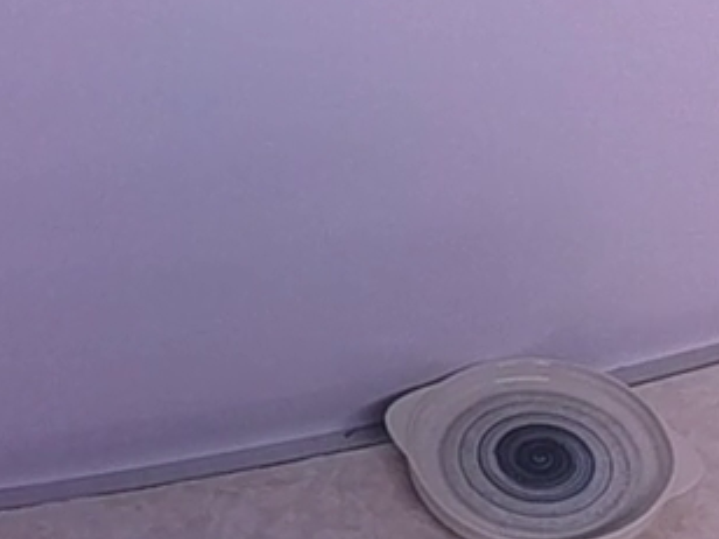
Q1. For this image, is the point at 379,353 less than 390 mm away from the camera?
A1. No

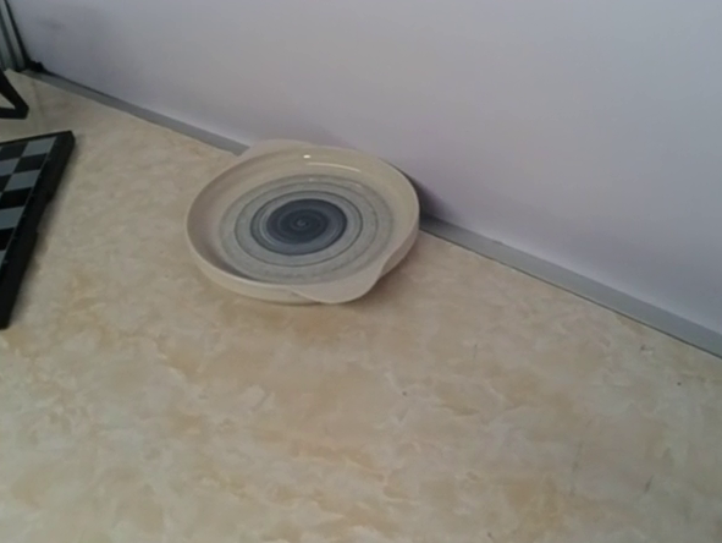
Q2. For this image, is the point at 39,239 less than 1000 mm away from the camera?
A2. Yes

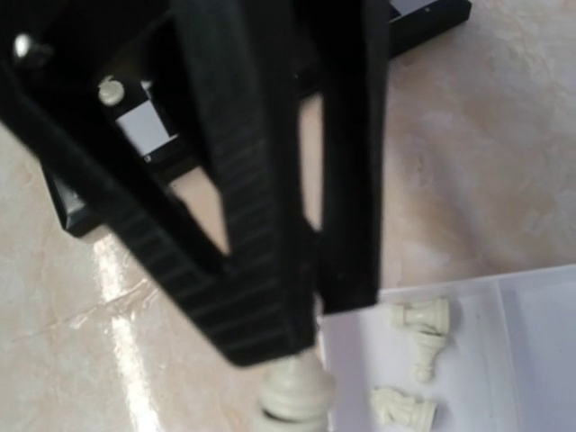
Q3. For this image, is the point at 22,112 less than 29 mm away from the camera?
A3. No

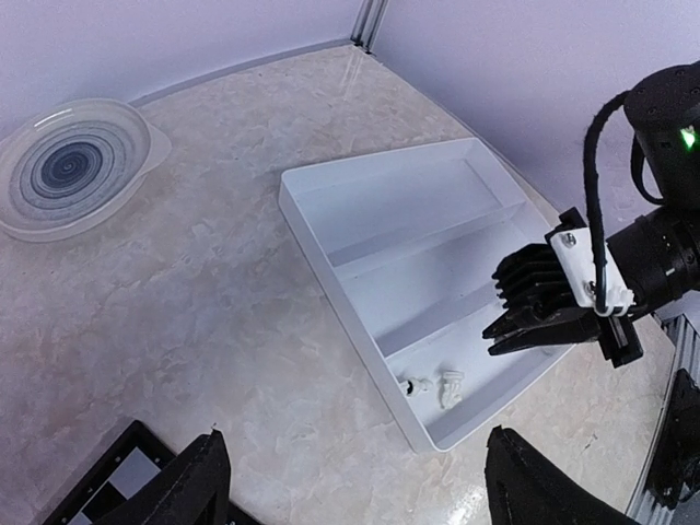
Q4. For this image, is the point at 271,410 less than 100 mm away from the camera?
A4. No

